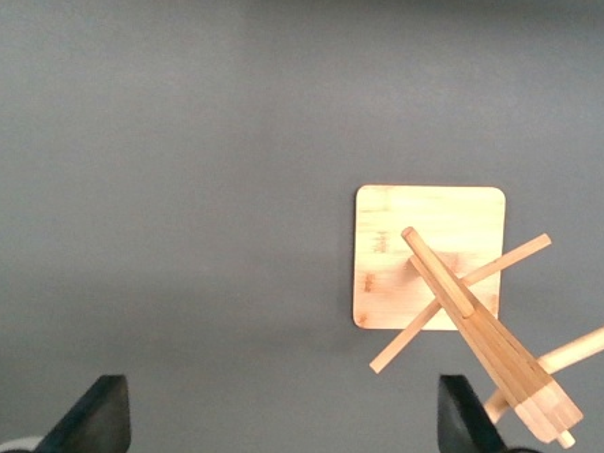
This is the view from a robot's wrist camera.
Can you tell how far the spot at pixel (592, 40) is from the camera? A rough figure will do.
55 centimeters
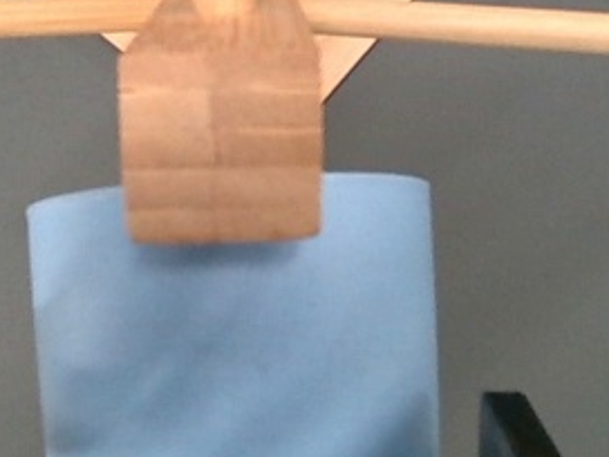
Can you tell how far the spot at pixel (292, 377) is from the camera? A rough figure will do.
14 centimeters
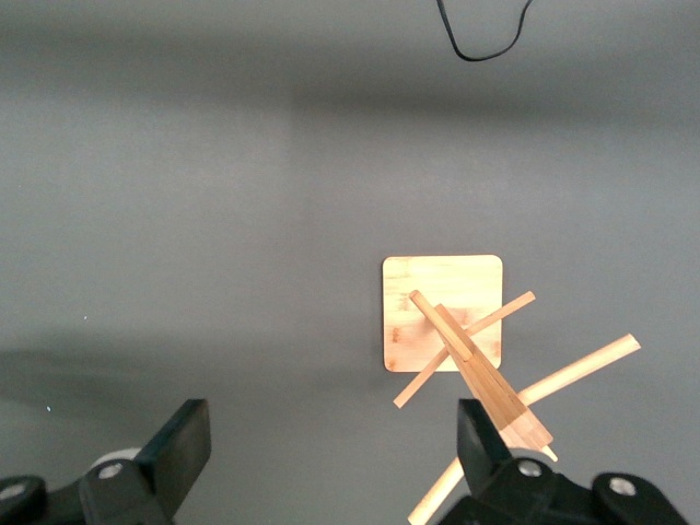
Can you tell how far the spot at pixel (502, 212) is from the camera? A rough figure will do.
57 centimeters
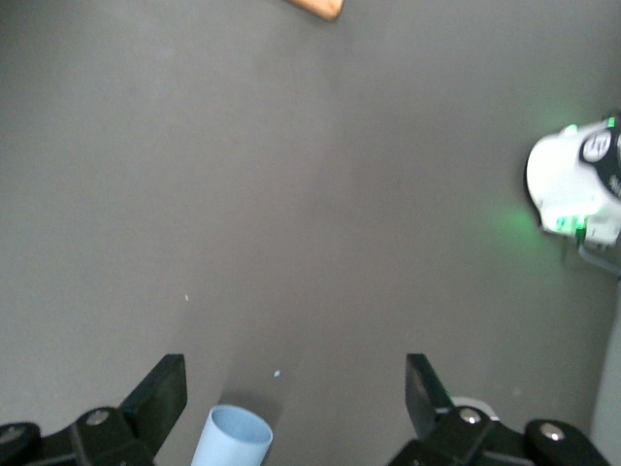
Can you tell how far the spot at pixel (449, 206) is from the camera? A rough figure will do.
58 centimeters
